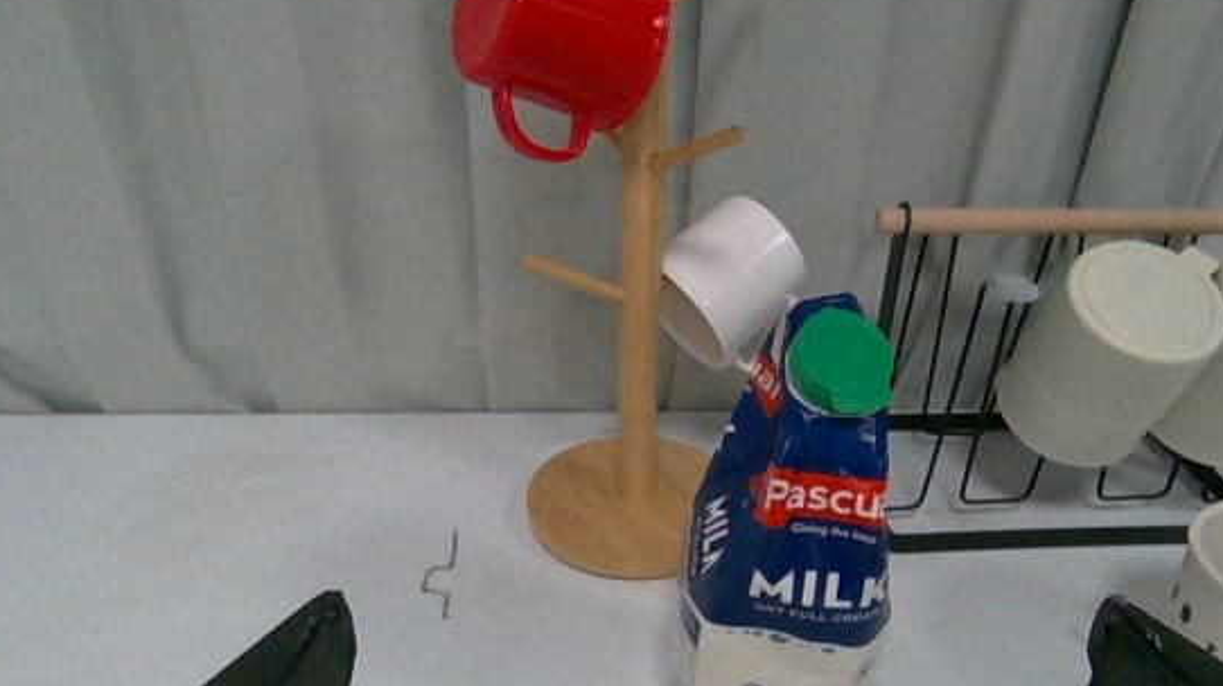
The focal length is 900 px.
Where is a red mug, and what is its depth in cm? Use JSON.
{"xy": [560, 16], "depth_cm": 34.6}
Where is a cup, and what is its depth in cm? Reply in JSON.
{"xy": [1115, 341], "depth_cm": 41.0}
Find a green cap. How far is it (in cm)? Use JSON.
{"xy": [840, 355], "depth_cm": 26.4}
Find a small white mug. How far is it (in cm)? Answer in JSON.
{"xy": [736, 265], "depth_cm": 45.9}
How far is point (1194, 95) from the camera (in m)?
0.500
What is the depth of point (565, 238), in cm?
53.4
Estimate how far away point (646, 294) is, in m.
0.452
